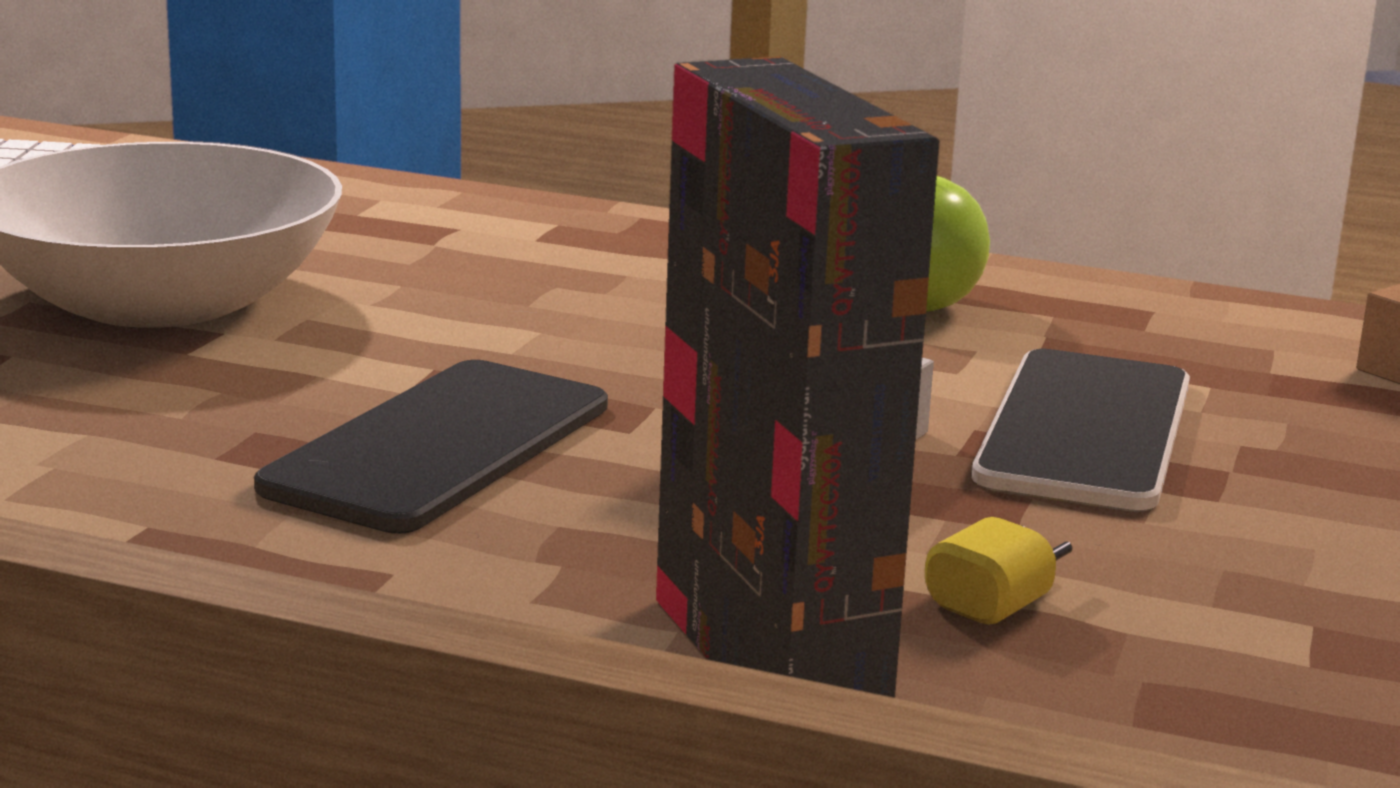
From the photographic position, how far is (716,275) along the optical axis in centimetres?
67.0

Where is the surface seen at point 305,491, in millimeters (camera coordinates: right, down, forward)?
(-146, 36, 806)

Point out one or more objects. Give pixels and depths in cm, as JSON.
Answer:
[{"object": "bowl", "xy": [156, 213], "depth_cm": 107.0}]

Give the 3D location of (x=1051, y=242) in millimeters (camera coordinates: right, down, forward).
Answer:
(486, -210, 3019)

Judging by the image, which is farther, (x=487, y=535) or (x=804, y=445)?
(x=487, y=535)

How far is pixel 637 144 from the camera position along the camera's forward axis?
4.47 m

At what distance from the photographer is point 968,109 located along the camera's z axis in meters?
3.00

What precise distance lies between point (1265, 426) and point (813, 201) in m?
0.39

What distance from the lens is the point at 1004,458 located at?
86.0cm

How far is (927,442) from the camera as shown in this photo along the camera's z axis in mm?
893

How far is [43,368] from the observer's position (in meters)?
0.93

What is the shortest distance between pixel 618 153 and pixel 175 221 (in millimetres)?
3351

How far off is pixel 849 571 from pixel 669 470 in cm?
9.8

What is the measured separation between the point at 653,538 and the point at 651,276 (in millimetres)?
302

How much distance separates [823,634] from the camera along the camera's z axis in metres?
0.65

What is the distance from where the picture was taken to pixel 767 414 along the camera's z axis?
646mm

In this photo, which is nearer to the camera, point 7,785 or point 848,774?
point 848,774
